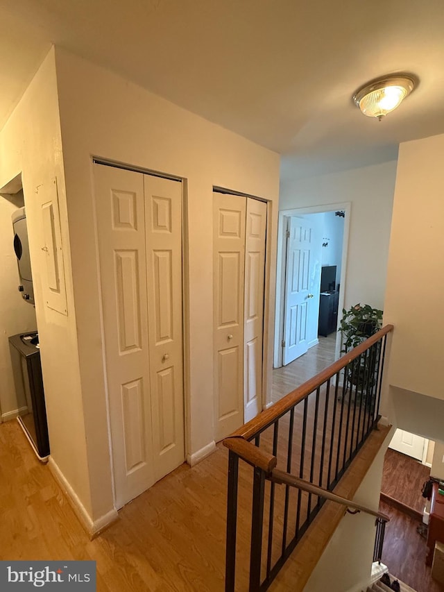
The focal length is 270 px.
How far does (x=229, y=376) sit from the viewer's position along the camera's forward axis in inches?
87.6

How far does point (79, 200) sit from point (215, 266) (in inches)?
39.0

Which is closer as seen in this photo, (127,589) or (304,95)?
(127,589)

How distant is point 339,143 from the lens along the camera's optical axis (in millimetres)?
2201

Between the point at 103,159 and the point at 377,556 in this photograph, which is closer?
the point at 103,159

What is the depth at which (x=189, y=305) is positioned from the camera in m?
1.81

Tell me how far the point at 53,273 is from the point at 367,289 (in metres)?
2.96

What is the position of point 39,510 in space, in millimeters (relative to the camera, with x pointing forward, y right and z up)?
(1623, -1101, -1291)

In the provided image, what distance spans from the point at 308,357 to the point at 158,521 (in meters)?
3.12

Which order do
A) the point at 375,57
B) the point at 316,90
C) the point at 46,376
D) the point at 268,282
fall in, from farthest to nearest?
1. the point at 268,282
2. the point at 46,376
3. the point at 316,90
4. the point at 375,57

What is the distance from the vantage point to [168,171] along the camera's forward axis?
1595 millimetres

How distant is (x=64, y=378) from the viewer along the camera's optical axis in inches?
60.1

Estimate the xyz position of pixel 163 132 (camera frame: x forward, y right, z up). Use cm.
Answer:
(155, -34, 94)

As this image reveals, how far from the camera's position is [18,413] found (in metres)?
2.57

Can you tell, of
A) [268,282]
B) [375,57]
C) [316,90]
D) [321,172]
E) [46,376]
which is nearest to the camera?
[375,57]

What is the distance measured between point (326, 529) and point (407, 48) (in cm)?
238

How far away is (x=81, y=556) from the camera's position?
137cm

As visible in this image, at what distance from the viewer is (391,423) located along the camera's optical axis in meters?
2.48

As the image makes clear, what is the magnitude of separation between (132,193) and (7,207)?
168 cm

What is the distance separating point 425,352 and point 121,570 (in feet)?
8.13

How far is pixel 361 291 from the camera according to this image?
10.0 feet

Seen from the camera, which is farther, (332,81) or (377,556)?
(377,556)

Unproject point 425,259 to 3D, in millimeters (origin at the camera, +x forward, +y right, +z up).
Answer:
(2123, 1604, 290)
